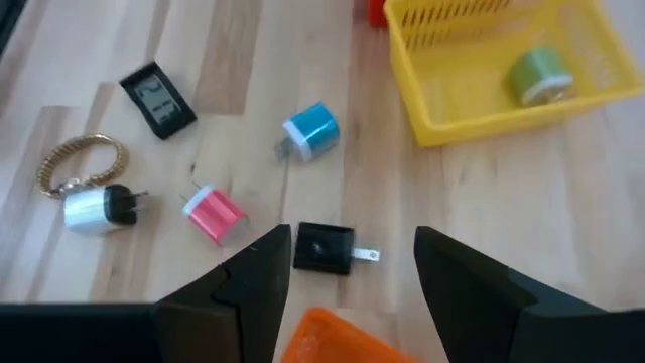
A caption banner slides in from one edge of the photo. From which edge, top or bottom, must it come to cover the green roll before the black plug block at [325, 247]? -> top
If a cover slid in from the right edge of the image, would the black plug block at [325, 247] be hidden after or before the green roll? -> after
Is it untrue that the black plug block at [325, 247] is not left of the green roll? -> yes
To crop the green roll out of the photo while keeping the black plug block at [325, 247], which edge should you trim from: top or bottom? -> top
